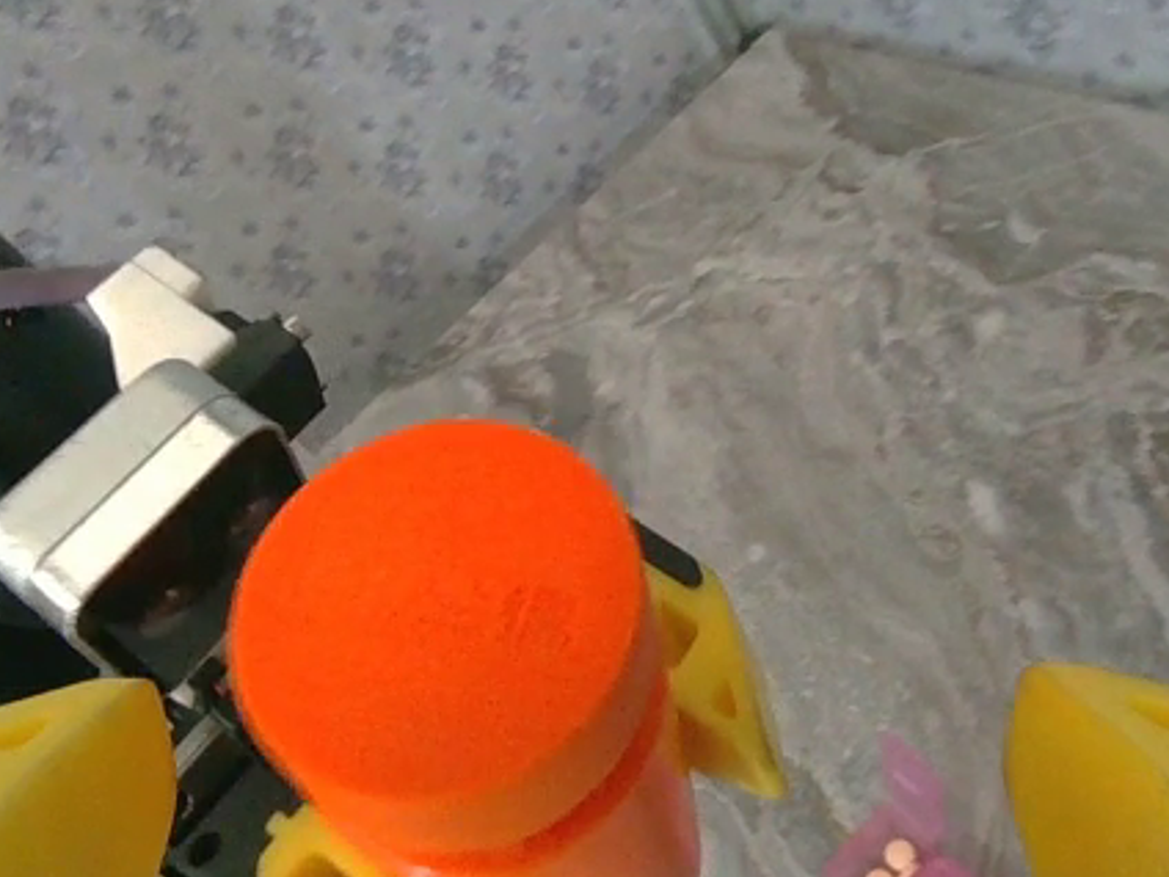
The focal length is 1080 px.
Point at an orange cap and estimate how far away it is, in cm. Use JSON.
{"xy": [448, 671], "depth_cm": 12.0}
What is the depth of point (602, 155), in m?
0.929
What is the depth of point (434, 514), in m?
0.133
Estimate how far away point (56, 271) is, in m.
0.200
